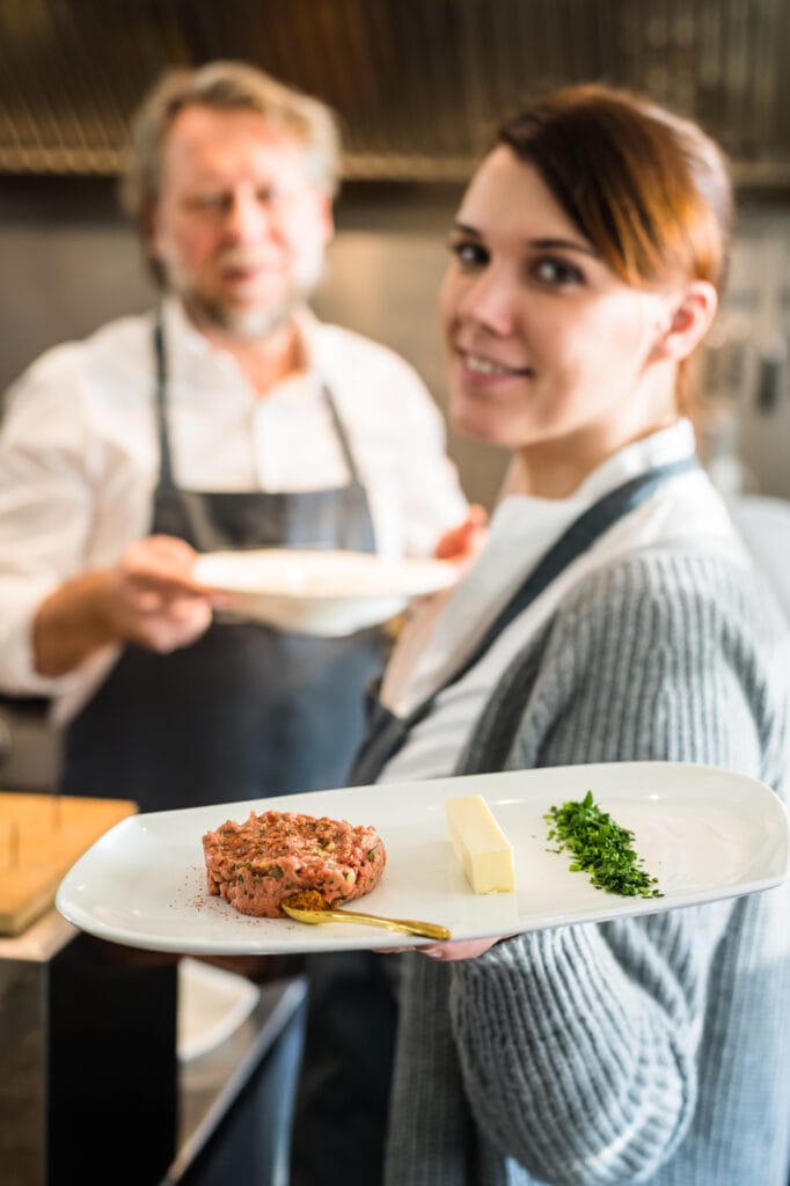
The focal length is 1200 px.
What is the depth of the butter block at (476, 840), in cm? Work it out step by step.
Opposite edges: (459, 798), (502, 894)
Actual span across the line of sight ~ 5.8 cm
Apparent span = sqrt((502 - 459)**2 + (894 - 798)**2) = 105 px
Depth = focal length * actual span / apparent span = 1200 * 5.8 / 105 = 66.3 cm
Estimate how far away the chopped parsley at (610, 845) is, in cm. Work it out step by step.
Opposite edges: (555, 806), (650, 899)
Actual span across the line of sight ~ 7.6 cm
Apparent span = sqrt((650 - 555)**2 + (899 - 806)**2) = 133 px
Depth = focal length * actual span / apparent span = 1200 * 7.6 / 133 = 68.6 cm
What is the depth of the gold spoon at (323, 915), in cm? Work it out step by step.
Opposite edges: (282, 906), (446, 928)
Actual span across the line of sight ~ 8.6 cm
Apparent span = sqrt((446 - 282)**2 + (928 - 906)**2) = 165 px
Depth = focal length * actual span / apparent span = 1200 * 8.6 / 165 = 62.5 cm
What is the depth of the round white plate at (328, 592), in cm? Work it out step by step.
Opposite edges: (195, 564), (457, 581)
Actual span across the line of sight ~ 31.9 cm
Apparent span = sqrt((457 - 195)**2 + (581 - 564)**2) = 263 px
Depth = focal length * actual span / apparent span = 1200 * 31.9 / 263 = 145.6 cm
